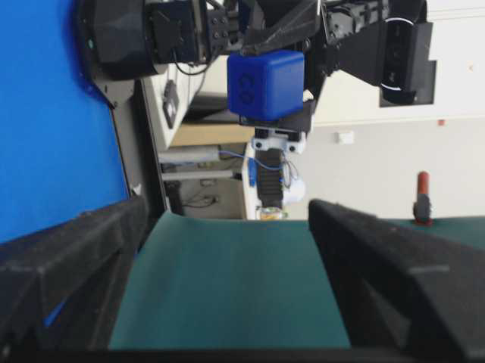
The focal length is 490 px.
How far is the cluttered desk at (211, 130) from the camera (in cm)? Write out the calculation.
Actual size ≈ 11.0 cm
Opposite edges: (211, 123), (212, 145)
Size in the image = √((212 − 211)² + (145 − 123)²) = 22 px
Distance = focal length × actual size ÷ size in the image = 490 × 11.0 ÷ 22 = 245.0 cm
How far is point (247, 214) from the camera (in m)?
2.465
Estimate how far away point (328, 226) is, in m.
0.138
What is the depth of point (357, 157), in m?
2.801
